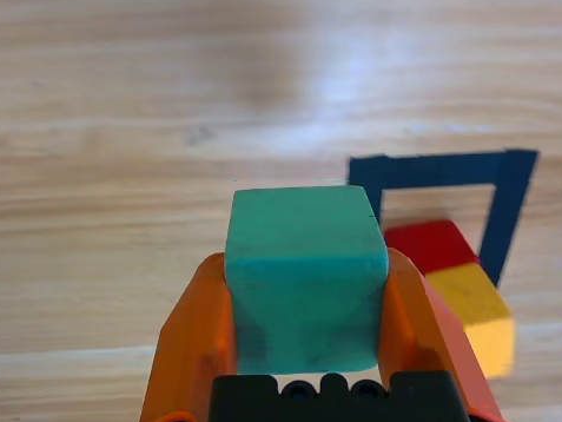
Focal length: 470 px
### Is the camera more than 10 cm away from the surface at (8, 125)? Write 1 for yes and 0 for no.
1

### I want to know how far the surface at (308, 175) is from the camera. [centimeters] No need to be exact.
approx. 25 cm

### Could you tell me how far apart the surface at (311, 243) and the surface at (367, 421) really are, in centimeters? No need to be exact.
approx. 5 cm

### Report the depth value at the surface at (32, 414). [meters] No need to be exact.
approx. 0.33 m

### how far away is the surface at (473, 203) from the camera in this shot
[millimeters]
approx. 265 mm

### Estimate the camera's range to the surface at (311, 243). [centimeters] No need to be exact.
approx. 12 cm

